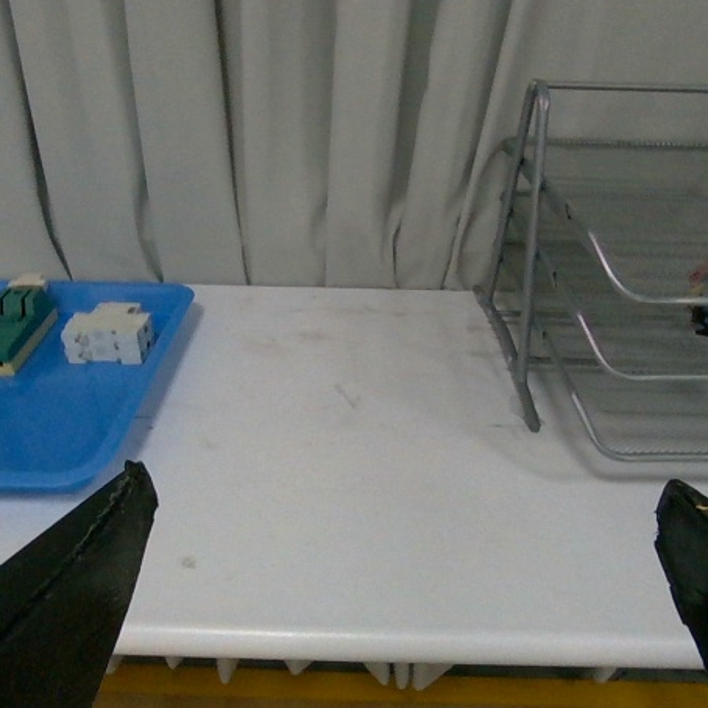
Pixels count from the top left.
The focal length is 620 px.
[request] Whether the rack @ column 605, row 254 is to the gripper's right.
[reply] Yes.
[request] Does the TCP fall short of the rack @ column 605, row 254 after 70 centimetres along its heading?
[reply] No.
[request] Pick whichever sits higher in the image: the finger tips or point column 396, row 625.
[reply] The finger tips.
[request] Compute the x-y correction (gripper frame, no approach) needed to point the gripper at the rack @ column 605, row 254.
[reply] Right 17.2 centimetres and down 8.9 centimetres.
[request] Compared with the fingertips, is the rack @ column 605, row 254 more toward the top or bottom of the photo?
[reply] Top.
